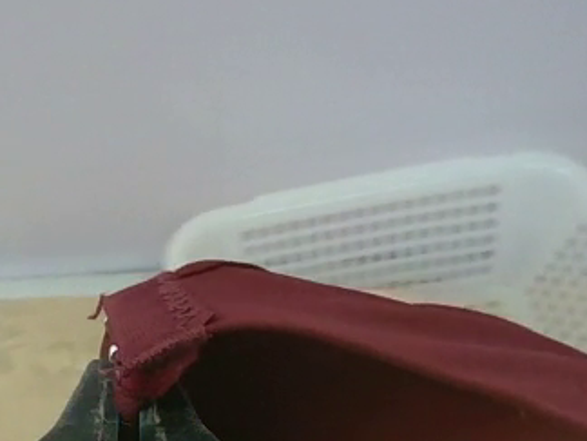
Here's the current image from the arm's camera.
| the surface at [11, 189] camera range | 54.6 cm. |
| the surface at [384, 193] rearward offset from the surface at [153, 323] | 40.0 cm. |
| closer to viewer the surface at [272, 117] vs the surface at [156, 313] | The surface at [156, 313]. |
| spatial distance the surface at [9, 204] to the surface at [153, 323] | 47.7 cm. |
| the surface at [176, 88] camera depth | 47.7 cm. |
| the surface at [9, 204] camera depth | 55.8 cm. |
| spatial distance the surface at [384, 193] to the surface at [272, 117] | 8.7 cm. |
| the surface at [11, 189] to the surface at [176, 88] dist | 15.8 cm. |
